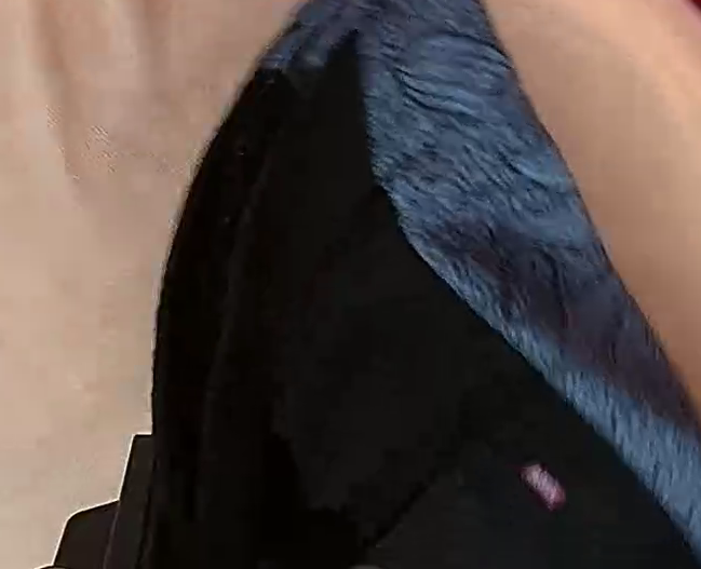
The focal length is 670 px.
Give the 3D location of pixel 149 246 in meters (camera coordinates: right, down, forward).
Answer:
(-0.067, -0.013, 0.217)

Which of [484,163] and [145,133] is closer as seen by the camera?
[484,163]

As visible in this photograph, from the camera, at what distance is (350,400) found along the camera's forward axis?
6.78 inches

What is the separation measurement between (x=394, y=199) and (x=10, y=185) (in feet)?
0.492

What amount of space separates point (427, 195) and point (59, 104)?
0.459 feet

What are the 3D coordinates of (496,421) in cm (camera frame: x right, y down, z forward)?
(3.9, 3.5, 17.0)

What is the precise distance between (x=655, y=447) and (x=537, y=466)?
3.4cm

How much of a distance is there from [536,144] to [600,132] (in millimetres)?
44

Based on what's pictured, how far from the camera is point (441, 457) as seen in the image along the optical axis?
0.175 m

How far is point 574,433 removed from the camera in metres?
0.168

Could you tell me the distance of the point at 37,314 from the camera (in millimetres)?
227

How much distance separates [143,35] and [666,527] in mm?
229

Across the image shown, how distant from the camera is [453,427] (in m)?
0.172

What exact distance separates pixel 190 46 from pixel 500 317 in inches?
5.18

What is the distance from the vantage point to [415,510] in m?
0.179

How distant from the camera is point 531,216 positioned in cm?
15.9

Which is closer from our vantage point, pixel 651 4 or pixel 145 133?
pixel 651 4

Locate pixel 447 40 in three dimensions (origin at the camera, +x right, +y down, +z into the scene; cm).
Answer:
(2.6, -6.0, 15.7)

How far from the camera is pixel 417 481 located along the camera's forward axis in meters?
0.176

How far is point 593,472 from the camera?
17.1 cm

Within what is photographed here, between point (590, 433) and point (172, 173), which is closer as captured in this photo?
point (590, 433)
